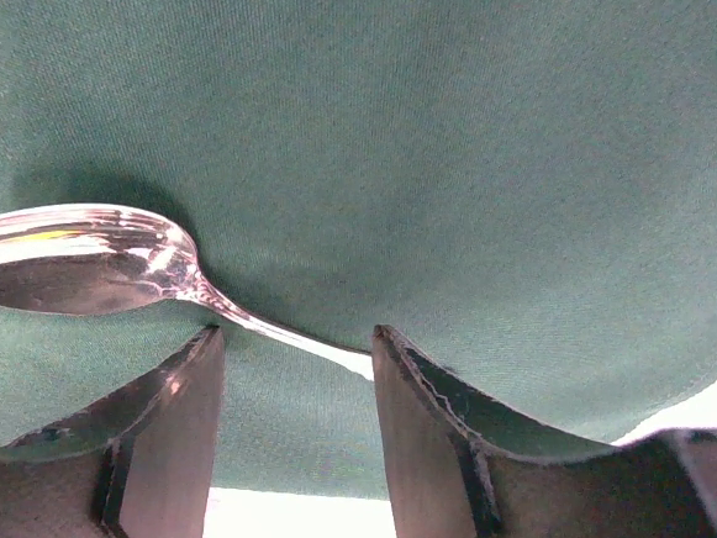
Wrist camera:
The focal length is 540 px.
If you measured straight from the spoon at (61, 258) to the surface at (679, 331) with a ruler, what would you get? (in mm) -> 207 mm
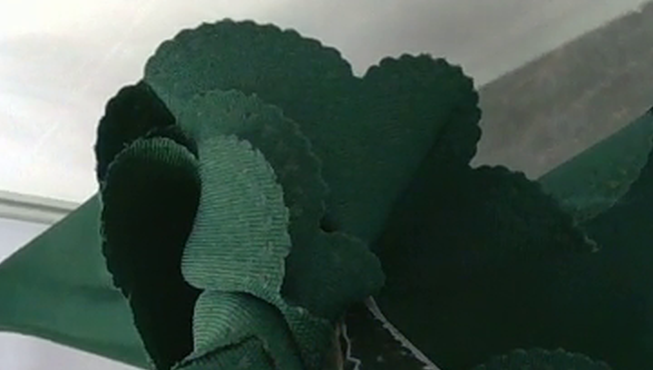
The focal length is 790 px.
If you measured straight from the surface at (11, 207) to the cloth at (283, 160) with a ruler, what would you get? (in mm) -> 997 mm
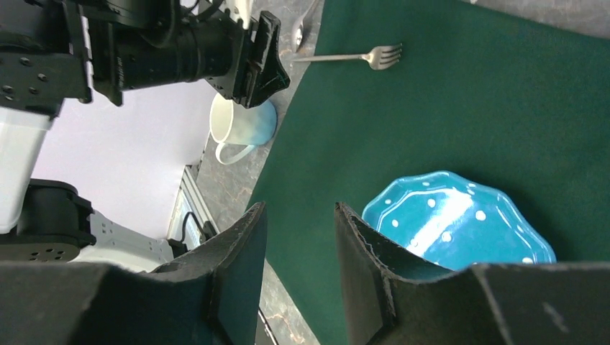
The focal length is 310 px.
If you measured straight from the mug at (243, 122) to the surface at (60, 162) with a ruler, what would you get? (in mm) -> 512 mm
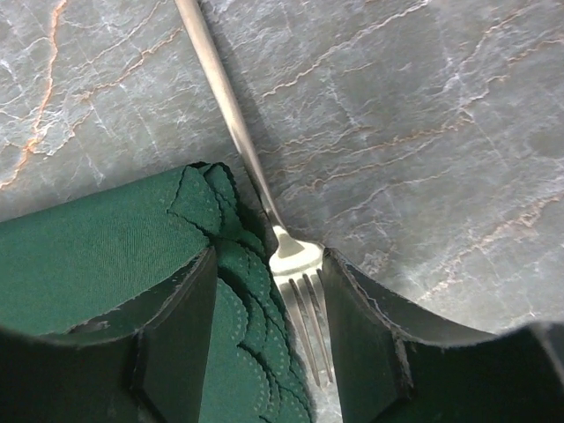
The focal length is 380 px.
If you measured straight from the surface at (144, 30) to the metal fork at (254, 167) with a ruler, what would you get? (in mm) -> 77 mm
